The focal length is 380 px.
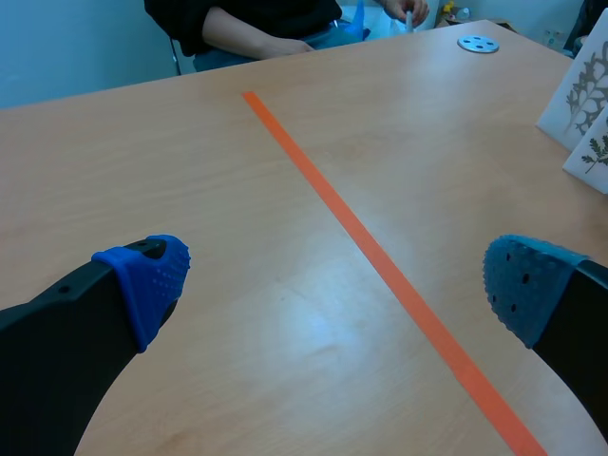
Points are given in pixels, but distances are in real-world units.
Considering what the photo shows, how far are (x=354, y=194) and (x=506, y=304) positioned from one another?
31.1cm

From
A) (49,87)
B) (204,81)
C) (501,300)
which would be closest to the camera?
(501,300)

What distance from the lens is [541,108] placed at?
0.526 meters

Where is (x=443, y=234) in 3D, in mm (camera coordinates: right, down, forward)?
(135, -1, 371)

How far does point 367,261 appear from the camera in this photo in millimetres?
347

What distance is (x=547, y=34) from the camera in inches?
74.60

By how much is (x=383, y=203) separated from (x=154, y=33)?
37.14 inches

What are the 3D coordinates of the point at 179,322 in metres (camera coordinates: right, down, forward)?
(-0.104, 0.071, 0.302)

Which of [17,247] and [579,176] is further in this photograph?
[579,176]

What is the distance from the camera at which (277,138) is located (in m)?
0.463

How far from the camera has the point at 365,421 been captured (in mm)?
259

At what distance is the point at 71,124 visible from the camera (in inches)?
18.51

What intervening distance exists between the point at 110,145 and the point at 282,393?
0.357 meters

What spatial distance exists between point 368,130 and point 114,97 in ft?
1.154

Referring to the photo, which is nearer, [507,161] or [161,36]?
[507,161]

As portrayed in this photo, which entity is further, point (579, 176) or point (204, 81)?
point (204, 81)

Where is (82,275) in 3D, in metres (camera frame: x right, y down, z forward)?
(-0.048, 0.009, 0.079)

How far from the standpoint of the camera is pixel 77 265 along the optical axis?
0.334 metres

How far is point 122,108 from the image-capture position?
49.5 cm

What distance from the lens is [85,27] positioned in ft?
2.918

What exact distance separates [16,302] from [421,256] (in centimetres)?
35.5

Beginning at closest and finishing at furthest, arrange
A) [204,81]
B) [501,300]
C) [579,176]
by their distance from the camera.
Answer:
[501,300]
[579,176]
[204,81]

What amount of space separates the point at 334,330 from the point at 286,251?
8.9 cm
